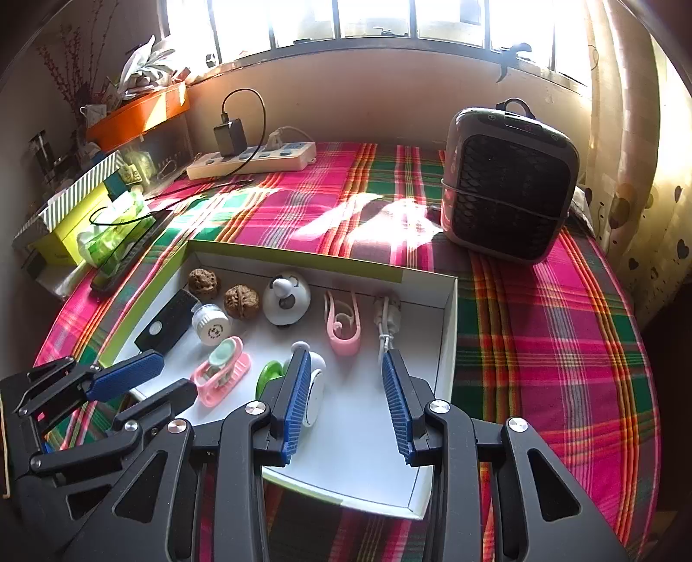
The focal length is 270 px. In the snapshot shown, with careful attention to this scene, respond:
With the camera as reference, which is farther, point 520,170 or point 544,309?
point 544,309

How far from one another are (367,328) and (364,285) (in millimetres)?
33

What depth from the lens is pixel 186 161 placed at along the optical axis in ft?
1.70

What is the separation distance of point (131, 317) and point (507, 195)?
323 millimetres

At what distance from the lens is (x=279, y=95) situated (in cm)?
43.0

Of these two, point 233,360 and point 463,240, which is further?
point 463,240

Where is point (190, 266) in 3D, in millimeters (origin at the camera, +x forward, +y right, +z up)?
(234, -152, 24)

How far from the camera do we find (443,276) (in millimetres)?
168

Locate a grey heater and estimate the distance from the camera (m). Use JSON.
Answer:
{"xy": [510, 181], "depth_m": 0.165}

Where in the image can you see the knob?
[268, 377]

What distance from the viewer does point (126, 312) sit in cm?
21.8

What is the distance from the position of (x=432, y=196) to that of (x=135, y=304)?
13.52 inches

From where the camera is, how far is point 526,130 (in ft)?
0.45

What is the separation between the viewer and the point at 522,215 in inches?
6.91

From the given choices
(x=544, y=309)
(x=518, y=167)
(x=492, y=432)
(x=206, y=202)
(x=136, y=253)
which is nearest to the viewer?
(x=492, y=432)

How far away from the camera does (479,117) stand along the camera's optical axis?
150mm

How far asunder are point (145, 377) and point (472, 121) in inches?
11.30

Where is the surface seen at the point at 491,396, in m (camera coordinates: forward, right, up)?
(0.146, 0.097, -0.070)

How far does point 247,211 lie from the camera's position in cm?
30.8

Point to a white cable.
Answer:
(386, 319)

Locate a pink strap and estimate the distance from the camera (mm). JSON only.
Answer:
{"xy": [343, 324], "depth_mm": 177}
